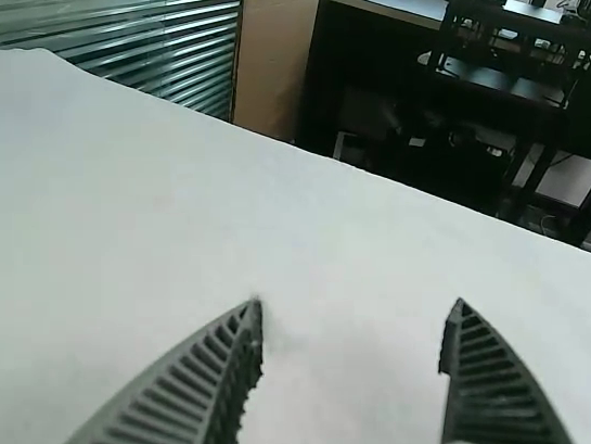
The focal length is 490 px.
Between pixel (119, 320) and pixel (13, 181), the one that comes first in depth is pixel (119, 320).
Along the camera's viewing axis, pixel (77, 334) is 9.2 inches out.
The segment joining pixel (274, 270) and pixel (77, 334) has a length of 4.3 inches.
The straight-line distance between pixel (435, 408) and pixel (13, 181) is 11.4 inches.
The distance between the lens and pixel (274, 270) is 11.3 inches.
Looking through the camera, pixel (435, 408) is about 9.6 inches away.
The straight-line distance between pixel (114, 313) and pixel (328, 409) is 4.5 inches.
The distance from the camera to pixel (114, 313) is 9.7 inches.
